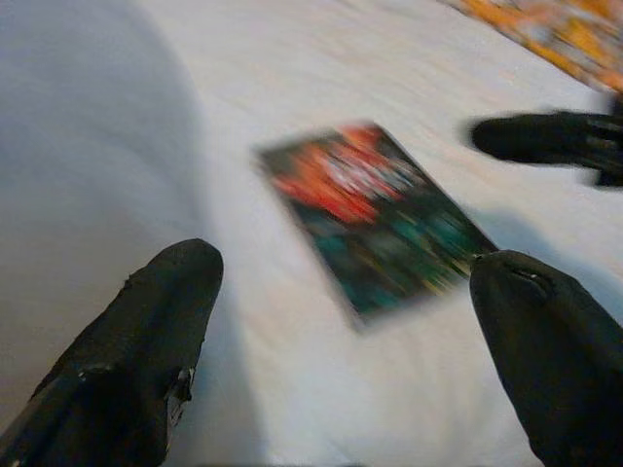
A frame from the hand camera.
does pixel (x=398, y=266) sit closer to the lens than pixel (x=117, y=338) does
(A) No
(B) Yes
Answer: A
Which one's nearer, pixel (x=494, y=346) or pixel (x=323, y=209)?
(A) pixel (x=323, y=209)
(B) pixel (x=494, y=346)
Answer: B
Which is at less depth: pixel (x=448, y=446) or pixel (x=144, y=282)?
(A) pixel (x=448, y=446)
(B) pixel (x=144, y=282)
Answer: B
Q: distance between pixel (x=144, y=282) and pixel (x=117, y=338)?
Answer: 1.6 cm
